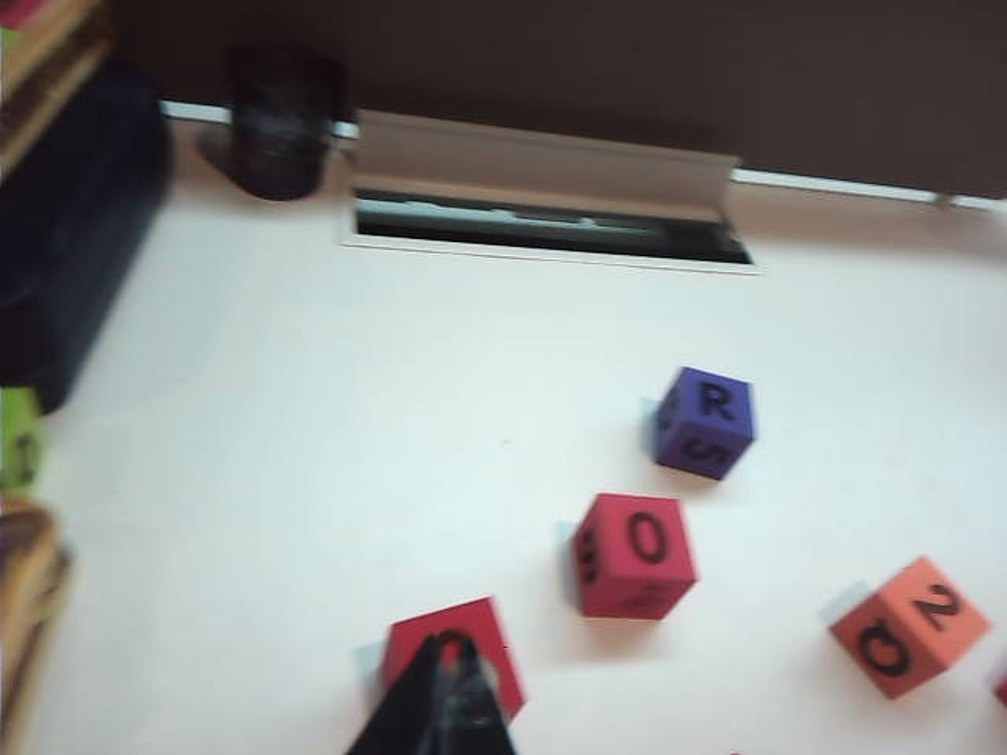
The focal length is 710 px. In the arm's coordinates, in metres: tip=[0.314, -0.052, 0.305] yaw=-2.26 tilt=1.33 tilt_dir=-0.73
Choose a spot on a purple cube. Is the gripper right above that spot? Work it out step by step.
Purple cube: pixel (704, 431)
Going straight down, the gripper lands: below the image
Offset right in the image ≈ 0.168 m
Offset up in the image ≈ 0.274 m
Image right, in the arm's axes = (cos(yaw), sin(yaw)) = (cos(-2.26), sin(-2.26)) = (-0.636, -0.772)
Image up, in the arm's axes = (-sin(yaw), cos(yaw)) = (0.772, -0.636)
Move = offset right × image right + offset up × image up = 0.168 × (-0.636, -0.772) + 0.274 × (0.772, -0.636) = (0.105, -0.304) m
New position = tip + move = (0.314, -0.052) + (0.105, -0.304) = (0.419, -0.356) m
Length of the move = √(0.105² + (-0.304)²) = 0.322 m
Lined up (within 0.02 m)? 0.322 ≥ 0.02, so no
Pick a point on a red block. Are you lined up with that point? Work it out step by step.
Red block: pixel (634, 567)
Going straight down, the gripper lands: below the image
Offset right in the image ≈ 0.110 m
Offset up in the image ≈ 0.165 m
Image right, in the arm's axes = (cos(yaw), sin(yaw)) = (cos(-2.26), sin(-2.26)) = (-0.636, -0.772)
Image up, in the arm's axes = (-sin(yaw), cos(yaw)) = (0.772, -0.636)
Move = offset right × image right + offset up × image up = 0.110 × (-0.636, -0.772) + 0.165 × (0.772, -0.636) = (0.057, -0.190) m
New position = tip + move = (0.314, -0.052) + (0.057, -0.190) = (0.371, -0.242) m
Length of the move = √(0.057² + (-0.190)²) = 0.198 m
Lined up (within 0.02 m)? 0.198 ≥ 0.02, so no
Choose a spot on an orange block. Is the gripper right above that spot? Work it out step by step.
Orange block: pixel (918, 625)
Going straight down, the gripper lands: below the image
Offset right in the image ≈ 0.272 m
Offset up in the image ≈ 0.156 m
Image right, in the arm's axes = (cos(yaw), sin(yaw)) = (cos(-2.26), sin(-2.26)) = (-0.636, -0.772)
Image up, in the arm's axes = (-sin(yaw), cos(yaw)) = (0.772, -0.636)
Move = offset right × image right + offset up × image up = 0.272 × (-0.636, -0.772) + 0.156 × (0.772, -0.636) = (-0.053, -0.309) m
New position = tip + move = (0.314, -0.052) + (-0.053, -0.309) = (0.261, -0.361) m
Length of the move = √((-0.053)² + (-0.309)²) = 0.314 m
Lined up (within 0.02 m)? 0.314 ≥ 0.02, so no
